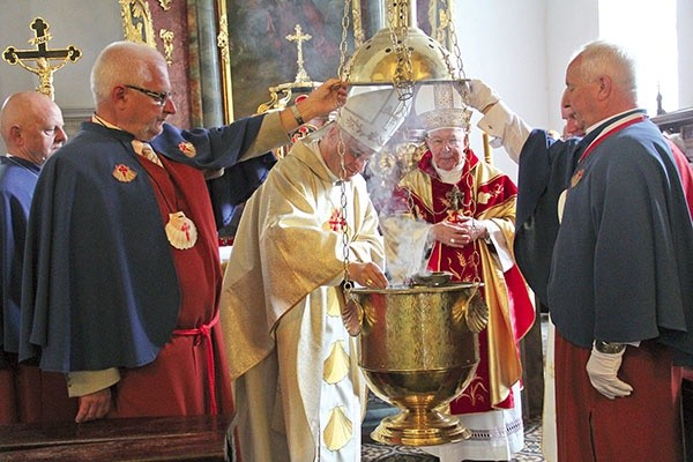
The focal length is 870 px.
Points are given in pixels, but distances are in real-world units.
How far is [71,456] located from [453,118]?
6.38ft

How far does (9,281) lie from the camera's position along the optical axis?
359 centimetres

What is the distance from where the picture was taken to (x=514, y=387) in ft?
15.8

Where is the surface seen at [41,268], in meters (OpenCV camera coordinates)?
(-1.09, 0.13, 3.10)

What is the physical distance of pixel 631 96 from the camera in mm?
3150

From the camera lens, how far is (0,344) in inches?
142

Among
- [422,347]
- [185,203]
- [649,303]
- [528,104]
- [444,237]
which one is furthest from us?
[528,104]

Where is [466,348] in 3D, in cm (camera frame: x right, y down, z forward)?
(30, 29, 218)

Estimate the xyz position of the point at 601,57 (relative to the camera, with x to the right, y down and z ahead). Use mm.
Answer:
(918, -626, 3125)

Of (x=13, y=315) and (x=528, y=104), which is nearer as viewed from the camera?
(x=13, y=315)

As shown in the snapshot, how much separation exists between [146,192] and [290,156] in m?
0.81

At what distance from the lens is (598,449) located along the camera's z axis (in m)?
3.07

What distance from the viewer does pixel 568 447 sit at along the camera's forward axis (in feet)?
10.5

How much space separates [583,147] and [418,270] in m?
0.98

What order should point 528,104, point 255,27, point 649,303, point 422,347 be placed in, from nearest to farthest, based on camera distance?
point 422,347
point 649,303
point 255,27
point 528,104

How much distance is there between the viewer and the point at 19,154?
4035 millimetres

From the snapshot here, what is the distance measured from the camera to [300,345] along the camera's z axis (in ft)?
12.1

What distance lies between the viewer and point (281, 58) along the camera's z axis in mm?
8891

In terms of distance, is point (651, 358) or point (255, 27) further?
point (255, 27)

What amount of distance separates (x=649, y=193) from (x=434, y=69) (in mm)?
1001

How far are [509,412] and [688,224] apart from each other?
6.92 feet

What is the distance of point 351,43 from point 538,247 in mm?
5684

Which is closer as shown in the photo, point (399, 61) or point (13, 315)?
point (399, 61)
